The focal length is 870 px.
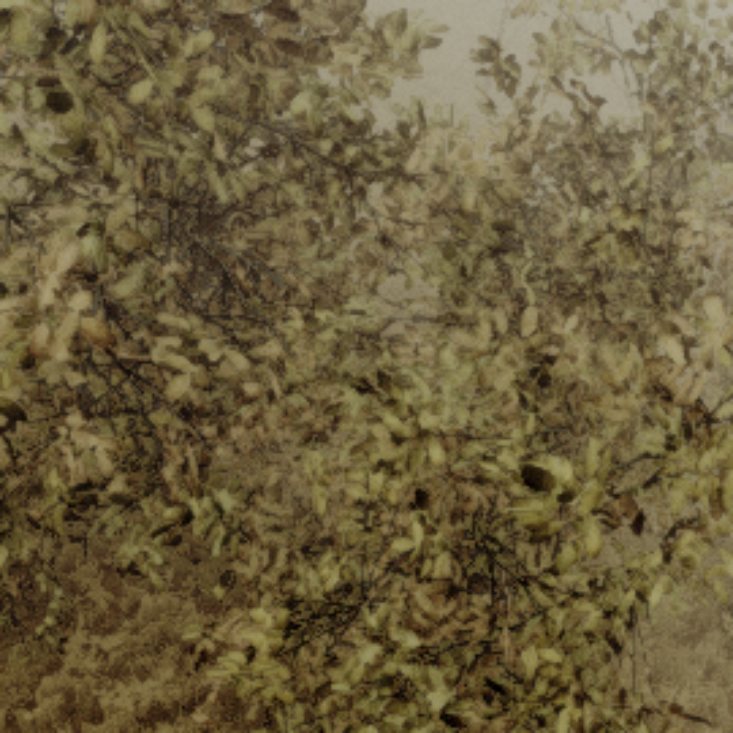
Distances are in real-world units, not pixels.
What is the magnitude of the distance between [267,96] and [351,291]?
1.74 m

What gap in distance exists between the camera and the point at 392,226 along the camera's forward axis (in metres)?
5.72

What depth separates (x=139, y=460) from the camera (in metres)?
6.90

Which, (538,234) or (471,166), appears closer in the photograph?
(471,166)

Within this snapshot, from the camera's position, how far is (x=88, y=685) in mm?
8066

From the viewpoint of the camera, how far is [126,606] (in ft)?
29.1

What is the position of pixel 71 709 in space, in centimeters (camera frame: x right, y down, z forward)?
(-245, 302, 811)

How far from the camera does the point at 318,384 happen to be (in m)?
6.32

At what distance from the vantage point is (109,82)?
4900 millimetres

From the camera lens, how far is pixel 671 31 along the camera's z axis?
5342mm

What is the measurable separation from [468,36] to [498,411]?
17967 mm

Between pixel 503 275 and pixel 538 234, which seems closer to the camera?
pixel 503 275

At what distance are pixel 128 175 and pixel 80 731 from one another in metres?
4.79

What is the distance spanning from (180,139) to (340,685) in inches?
126

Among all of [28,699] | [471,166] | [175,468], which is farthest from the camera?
[28,699]

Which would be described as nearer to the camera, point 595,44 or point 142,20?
point 142,20

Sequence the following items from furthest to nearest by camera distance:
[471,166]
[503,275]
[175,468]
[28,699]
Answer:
[28,699] → [175,468] → [503,275] → [471,166]

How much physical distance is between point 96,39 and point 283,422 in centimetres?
309

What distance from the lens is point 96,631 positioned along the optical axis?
8.72 meters

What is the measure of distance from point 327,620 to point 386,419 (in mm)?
3219

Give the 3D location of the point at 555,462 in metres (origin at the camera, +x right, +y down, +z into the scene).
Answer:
(0.58, 0.30, 2.58)

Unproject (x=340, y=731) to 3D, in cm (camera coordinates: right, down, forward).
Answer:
(-10, 182, 432)

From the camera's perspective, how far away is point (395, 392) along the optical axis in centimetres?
381
